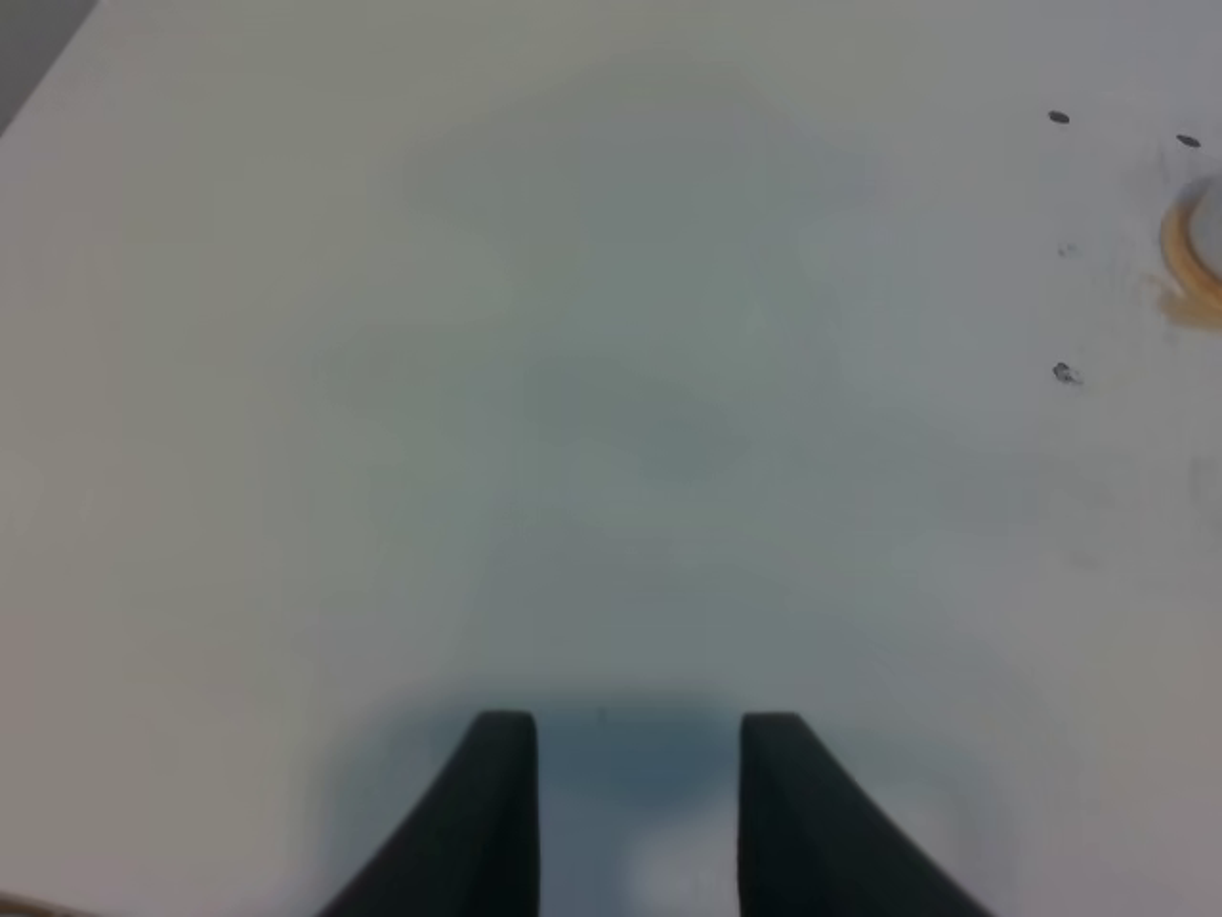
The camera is thirty-two centimetres above the tabletop.
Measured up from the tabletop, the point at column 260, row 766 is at zero centimetres.
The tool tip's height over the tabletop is twenty centimetres.
